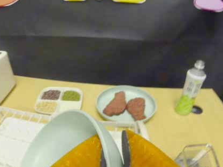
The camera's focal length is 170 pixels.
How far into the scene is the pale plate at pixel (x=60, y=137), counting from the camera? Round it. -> That's 23cm.
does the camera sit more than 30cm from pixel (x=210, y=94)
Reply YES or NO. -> YES
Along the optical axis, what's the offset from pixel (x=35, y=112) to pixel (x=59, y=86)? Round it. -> Pixel (x=59, y=86) is 15cm farther back.
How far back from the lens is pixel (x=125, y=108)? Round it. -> Its depth is about 57cm.
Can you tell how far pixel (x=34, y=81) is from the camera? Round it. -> It's roughly 67cm from the lens.
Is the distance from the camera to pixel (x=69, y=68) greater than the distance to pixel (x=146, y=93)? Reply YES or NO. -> YES
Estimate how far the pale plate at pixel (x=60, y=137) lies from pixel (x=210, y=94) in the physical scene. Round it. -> About 67cm.
